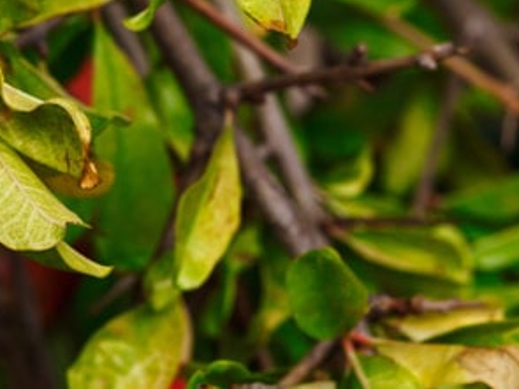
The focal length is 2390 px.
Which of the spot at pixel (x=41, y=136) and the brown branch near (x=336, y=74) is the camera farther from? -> brown branch near (x=336, y=74)
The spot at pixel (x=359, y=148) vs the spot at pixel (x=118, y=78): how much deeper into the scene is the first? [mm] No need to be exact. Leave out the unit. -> 180
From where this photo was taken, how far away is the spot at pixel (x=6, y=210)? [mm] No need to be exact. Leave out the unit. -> 601
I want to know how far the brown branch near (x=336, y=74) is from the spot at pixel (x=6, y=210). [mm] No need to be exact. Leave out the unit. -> 162
